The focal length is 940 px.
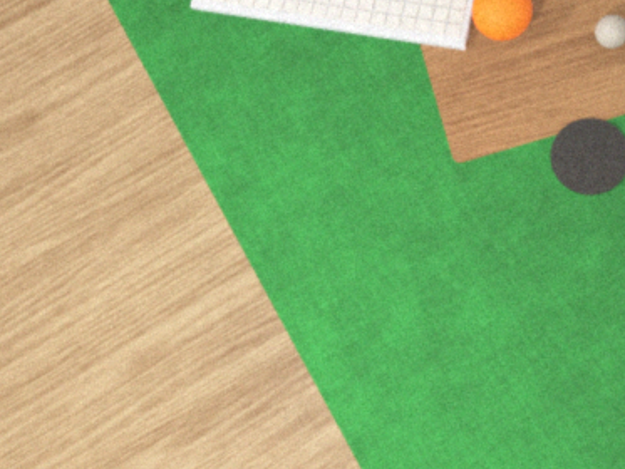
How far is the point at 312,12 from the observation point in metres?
1.171

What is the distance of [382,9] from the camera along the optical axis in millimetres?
1145

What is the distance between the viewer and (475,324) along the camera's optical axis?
106.6 centimetres

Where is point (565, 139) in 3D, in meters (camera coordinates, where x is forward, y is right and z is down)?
(1.073, 0.297, -0.111)

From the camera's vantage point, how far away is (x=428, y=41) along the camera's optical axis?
1.128m

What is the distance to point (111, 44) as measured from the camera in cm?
230.5

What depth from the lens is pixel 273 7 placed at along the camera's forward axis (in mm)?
1181

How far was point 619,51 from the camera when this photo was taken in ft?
3.542

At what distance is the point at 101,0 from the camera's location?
2335 millimetres

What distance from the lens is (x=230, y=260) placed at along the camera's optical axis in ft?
6.995
